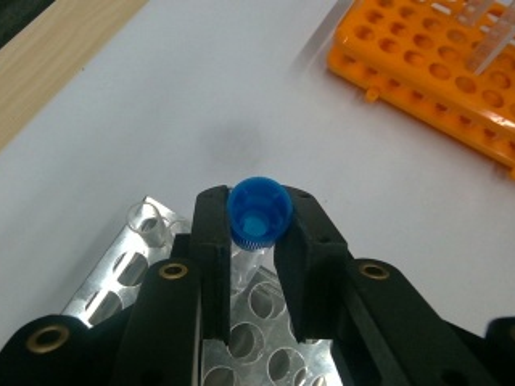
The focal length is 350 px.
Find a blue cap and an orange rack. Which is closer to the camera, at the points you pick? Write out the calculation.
Blue cap: pixel (259, 201), depth ≈ 9.7 cm
Orange rack: pixel (404, 44), depth ≈ 28.3 cm
Compare the depths: 9.7 < 28.3
Closer to the camera: blue cap
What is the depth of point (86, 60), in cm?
34.5
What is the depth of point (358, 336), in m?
0.07
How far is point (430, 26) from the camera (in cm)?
29.9
